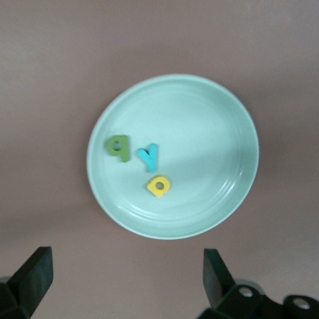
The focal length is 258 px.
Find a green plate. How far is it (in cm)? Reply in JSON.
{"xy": [212, 133], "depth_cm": 30.9}
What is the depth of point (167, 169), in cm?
32.2
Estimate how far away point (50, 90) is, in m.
0.286
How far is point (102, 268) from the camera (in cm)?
36.9
